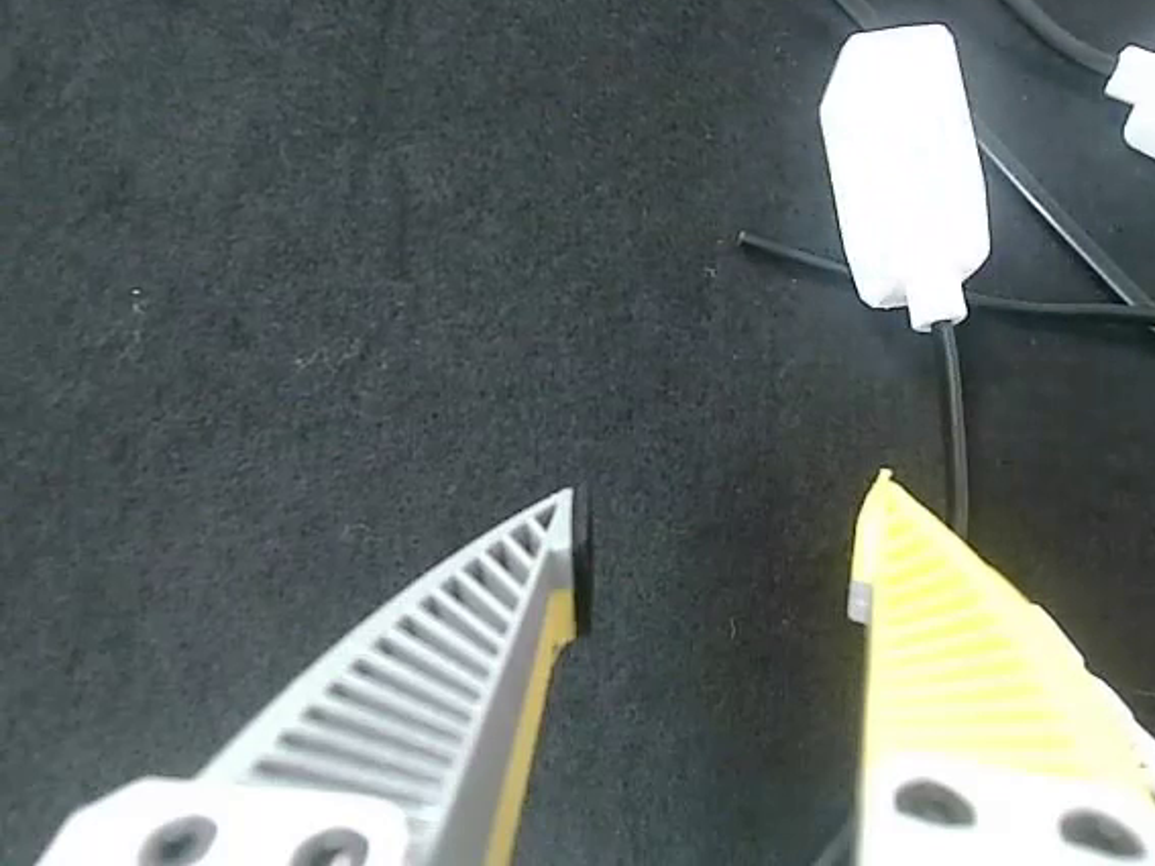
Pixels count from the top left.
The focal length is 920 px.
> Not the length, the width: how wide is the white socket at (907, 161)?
27 mm.
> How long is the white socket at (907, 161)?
58 mm.
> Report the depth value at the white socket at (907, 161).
172 mm.
